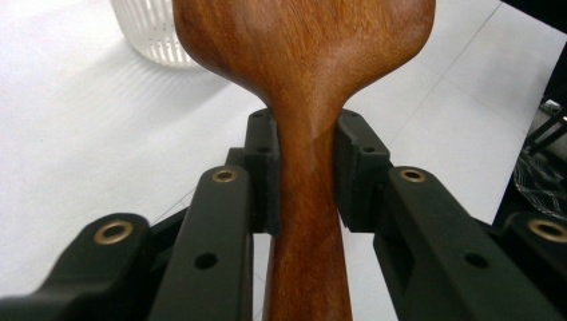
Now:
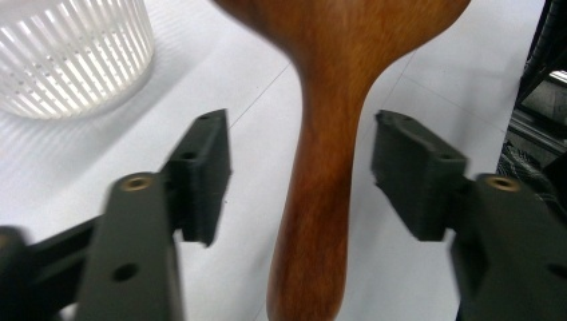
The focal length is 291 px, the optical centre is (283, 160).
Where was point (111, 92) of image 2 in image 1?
hidden
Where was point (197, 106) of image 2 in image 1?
hidden
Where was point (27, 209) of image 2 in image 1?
[156, 127]
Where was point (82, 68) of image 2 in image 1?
hidden
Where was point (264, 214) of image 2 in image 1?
hidden
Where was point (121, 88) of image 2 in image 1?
hidden
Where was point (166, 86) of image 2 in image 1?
hidden
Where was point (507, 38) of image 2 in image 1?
[533, 62]
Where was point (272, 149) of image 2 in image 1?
hidden
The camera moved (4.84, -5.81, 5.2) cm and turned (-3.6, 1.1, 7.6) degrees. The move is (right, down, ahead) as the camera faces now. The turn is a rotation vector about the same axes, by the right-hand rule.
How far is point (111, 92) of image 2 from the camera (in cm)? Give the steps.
In image 1: hidden, so can't triangulate
Depth by eye ≈ 20.8 cm
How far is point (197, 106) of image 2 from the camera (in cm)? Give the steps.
In image 1: hidden, so can't triangulate
Depth by eye ≈ 23.2 cm
